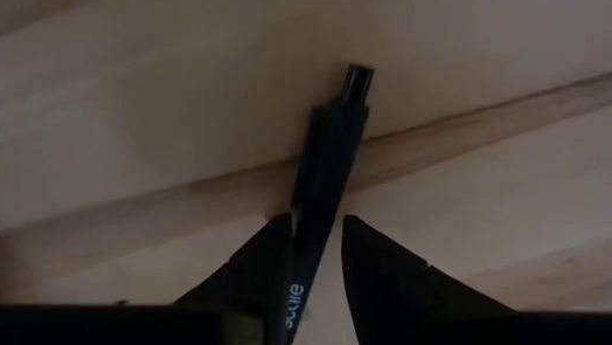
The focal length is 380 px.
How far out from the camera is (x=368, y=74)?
0.094m

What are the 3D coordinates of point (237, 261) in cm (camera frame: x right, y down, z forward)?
(-1.4, 1.8, 7.5)

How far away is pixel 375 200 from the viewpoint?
0.369ft

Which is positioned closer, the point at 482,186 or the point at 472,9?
the point at 472,9

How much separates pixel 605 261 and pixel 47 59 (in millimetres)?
175

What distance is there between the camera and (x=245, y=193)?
110 millimetres

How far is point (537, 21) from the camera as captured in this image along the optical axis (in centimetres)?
9.3

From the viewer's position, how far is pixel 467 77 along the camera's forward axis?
0.322ft

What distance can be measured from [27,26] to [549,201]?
14.9 centimetres

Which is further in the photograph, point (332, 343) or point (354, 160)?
point (332, 343)

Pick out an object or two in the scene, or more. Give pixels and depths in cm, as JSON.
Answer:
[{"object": "black pen", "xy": [319, 211], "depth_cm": 10.2}]

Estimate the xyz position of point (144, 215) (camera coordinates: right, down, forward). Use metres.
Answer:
(-0.049, 0.013, 0.111)

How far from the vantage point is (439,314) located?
0.190 ft

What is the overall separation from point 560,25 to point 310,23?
0.199ft

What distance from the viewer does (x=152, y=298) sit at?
0.125m

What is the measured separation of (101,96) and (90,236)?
1.80 inches

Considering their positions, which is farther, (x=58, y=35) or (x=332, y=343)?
(x=332, y=343)

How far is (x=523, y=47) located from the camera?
0.314ft
